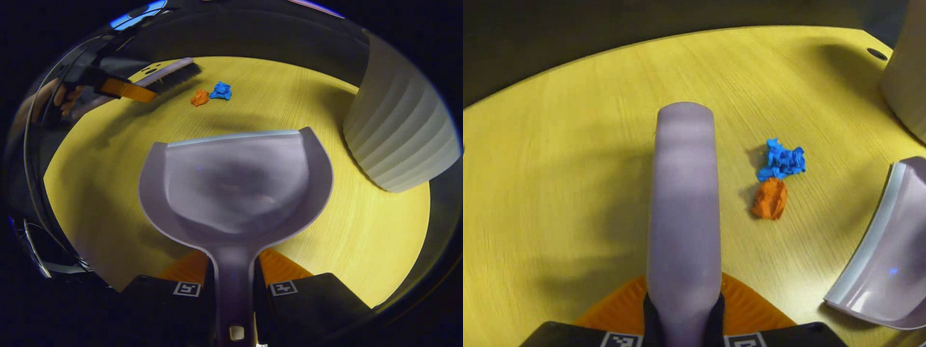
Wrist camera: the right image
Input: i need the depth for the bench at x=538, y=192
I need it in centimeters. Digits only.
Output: 20.2
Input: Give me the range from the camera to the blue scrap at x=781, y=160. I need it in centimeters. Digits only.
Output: 20.0
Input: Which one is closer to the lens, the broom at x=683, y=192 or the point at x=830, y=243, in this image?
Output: broom at x=683, y=192
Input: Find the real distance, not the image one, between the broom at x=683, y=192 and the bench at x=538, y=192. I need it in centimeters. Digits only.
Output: 17.0
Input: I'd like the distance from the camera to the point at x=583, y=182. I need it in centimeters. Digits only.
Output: 20.8
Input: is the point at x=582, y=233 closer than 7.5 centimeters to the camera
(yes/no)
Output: No.
